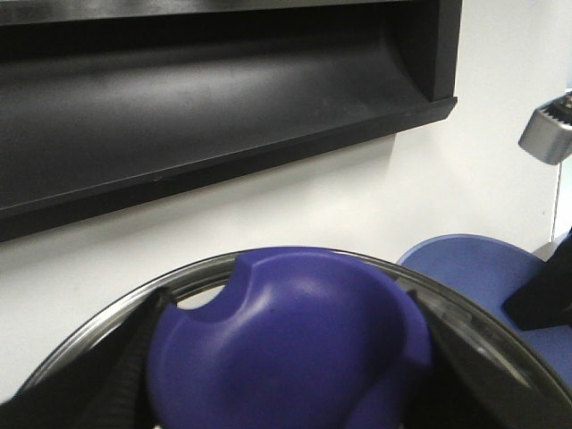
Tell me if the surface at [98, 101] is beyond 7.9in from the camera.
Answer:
yes
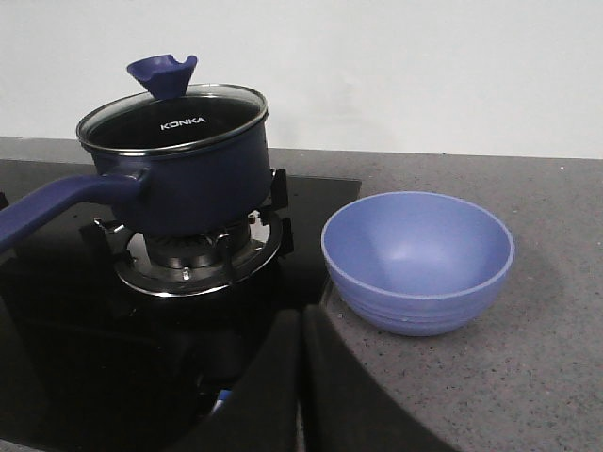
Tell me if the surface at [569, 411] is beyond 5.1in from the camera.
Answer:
yes
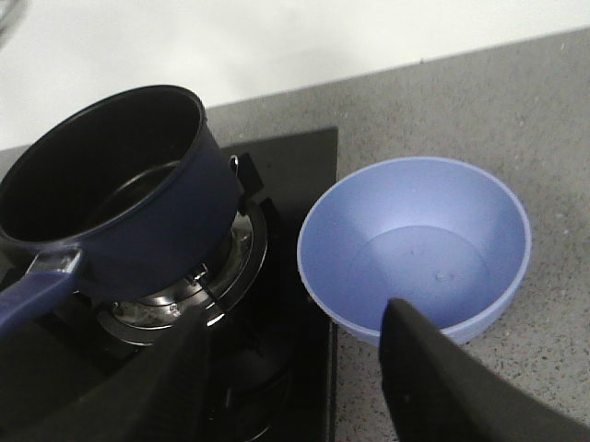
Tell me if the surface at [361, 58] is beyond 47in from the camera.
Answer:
no
